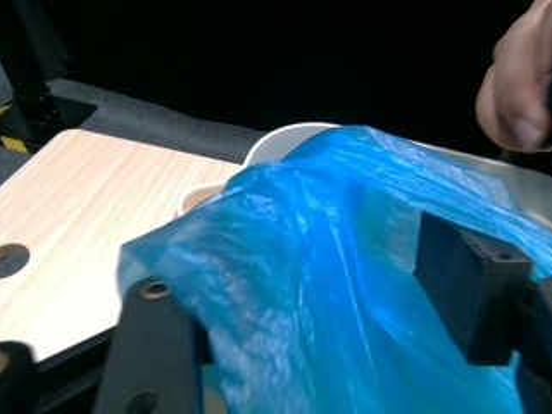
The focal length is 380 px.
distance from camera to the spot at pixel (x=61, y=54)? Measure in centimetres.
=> Maybe 151.0 centimetres.
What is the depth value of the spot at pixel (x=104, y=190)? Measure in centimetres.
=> 54.8 centimetres or so.
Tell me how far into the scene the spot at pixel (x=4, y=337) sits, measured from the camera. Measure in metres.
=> The depth is 0.403 metres.
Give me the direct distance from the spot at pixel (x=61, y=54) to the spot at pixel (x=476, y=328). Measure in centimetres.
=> The distance is about 178.5 centimetres.
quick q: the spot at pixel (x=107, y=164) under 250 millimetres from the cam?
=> nope
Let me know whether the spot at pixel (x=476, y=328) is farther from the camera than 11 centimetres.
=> nope
